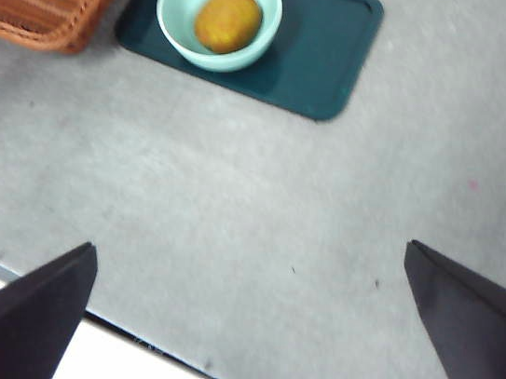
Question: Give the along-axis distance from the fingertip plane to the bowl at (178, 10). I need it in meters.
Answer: 0.349 metres

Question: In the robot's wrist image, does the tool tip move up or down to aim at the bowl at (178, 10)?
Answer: up

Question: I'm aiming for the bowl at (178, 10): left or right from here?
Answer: left

